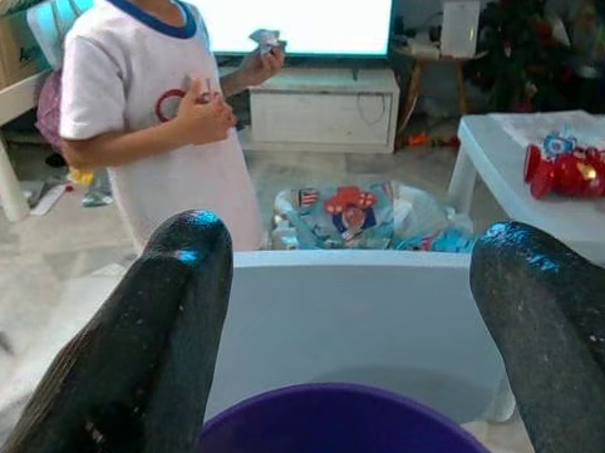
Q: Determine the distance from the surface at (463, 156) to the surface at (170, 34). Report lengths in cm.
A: 72.1 centimeters
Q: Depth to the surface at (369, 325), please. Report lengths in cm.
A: 48.3 centimeters
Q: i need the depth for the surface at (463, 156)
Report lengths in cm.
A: 116.1 centimeters
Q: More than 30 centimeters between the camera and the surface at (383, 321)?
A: yep
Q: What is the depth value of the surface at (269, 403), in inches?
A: 15.7 inches
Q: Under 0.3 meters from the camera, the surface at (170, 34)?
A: nope
